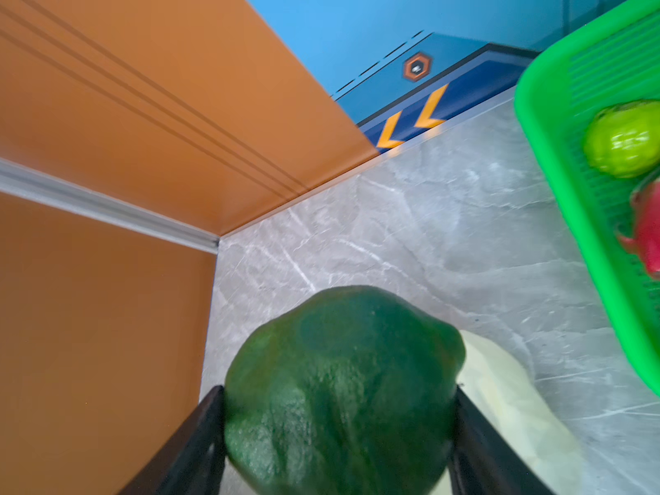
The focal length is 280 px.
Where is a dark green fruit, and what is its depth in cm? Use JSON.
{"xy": [342, 377], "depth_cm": 7.1}
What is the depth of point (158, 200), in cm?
70.8
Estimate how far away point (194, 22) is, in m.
0.36
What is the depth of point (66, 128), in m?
0.50
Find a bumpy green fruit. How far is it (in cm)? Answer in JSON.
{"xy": [633, 133], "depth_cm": 27.6}
